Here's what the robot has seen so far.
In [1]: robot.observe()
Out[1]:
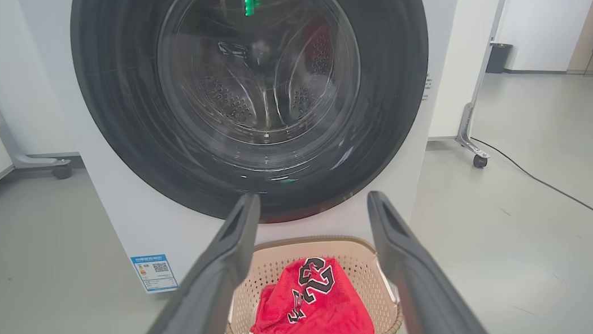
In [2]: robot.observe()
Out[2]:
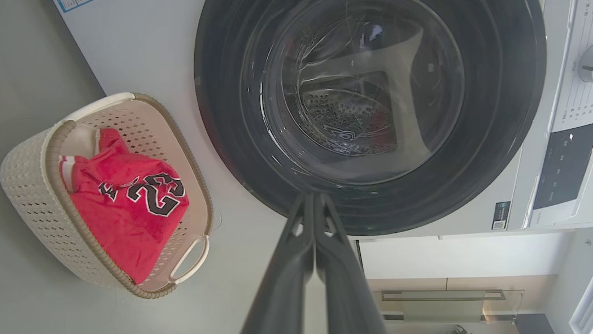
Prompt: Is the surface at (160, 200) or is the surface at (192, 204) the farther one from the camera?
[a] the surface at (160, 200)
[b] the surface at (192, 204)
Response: [b]

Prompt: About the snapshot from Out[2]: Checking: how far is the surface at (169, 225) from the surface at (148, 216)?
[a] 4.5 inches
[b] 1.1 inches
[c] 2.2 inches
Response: [b]

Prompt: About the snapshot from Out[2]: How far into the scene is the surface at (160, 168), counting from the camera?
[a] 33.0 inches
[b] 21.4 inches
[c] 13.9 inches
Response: [c]

